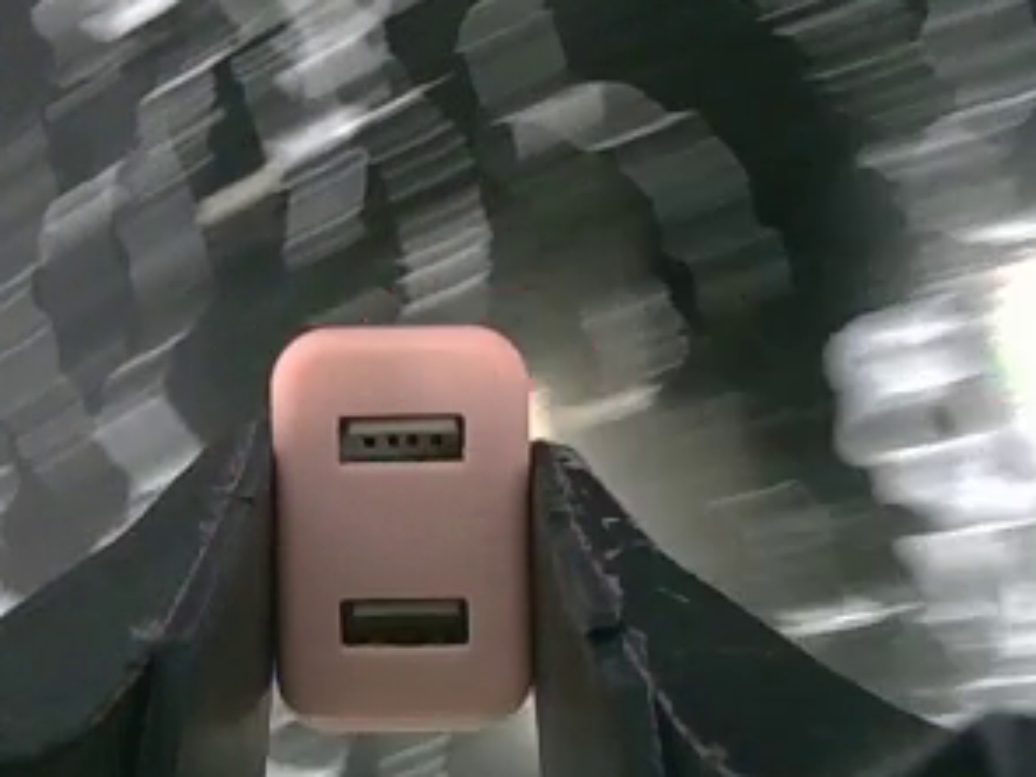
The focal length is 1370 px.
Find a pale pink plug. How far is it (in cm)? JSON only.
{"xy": [397, 523], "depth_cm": 13.5}
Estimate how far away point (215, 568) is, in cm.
10.2
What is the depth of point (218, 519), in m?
0.113
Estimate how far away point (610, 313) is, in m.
0.269
